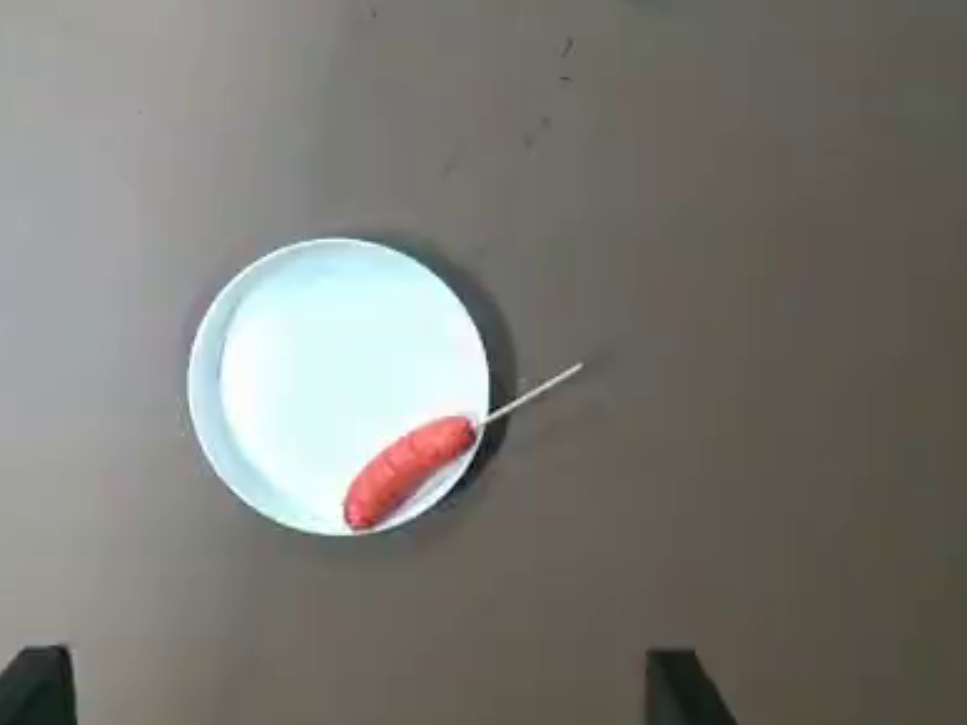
Quick check: is the sausage more than 9 in away from the fingertips on the gripper, as the crow flies? Answer in JSON.
=> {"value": true}
camera frame: the location of the plate at <335, 342> relative to the sausage at <429, 447>, as left/right, up/down, forward/back distances? Measure in inches. Count left and up and forward as positive. Answer in JSON.
=> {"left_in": 2.3, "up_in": 2.4, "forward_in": 0.7}
